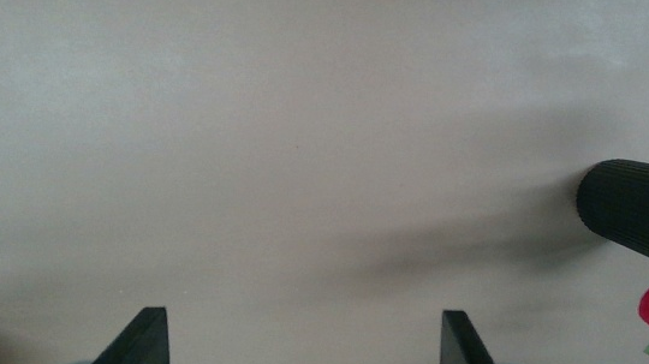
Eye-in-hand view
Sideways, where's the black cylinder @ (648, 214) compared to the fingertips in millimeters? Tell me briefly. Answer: Roughly 303 millimetres right for the black cylinder @ (648, 214).
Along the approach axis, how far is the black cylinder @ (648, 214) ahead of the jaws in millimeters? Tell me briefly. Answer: 264 millimetres more.
